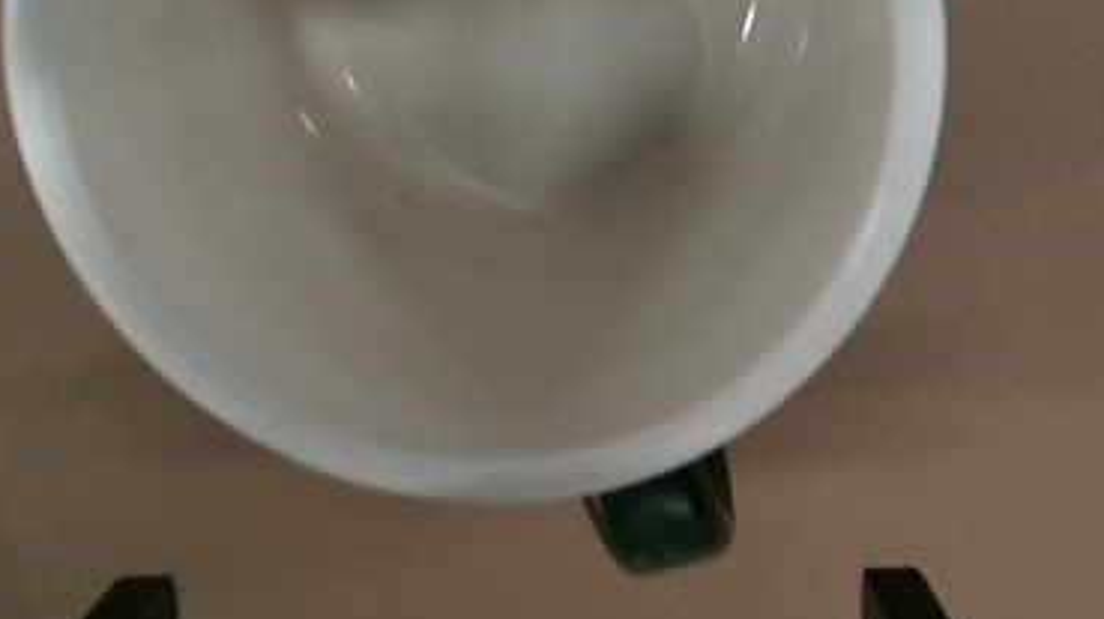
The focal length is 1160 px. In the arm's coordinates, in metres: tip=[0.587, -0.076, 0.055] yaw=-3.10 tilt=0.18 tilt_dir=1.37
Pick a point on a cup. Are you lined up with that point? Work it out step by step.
Cup: pixel (477, 10)
Where the gripper would land: (552, 392)
Gap right in the picture ≈ -0.010 m
Gap up in the picture ≈ 0.073 m
Picture right, in the arm's axes = (cos(yaw), sin(yaw)) = (cos(-3.10), sin(-3.10)) = (-0.999, -0.042)
Picture up, in the arm's axes = (-sin(yaw), cos(yaw)) = (0.042, -0.999)
Move = gap right · picture right + gap up · picture up = -0.010 · (-0.999, -0.042) + 0.073 · (0.042, -0.999) = (0.013, -0.073) m
New position = tip + move = (0.587, -0.076) + (0.013, -0.073) = (0.600, -0.149) m
Distance to move = √(0.013² + (-0.073)²) = 0.074 m
Lined up (within 0.02 m)? 0.074 ≥ 0.02, so no
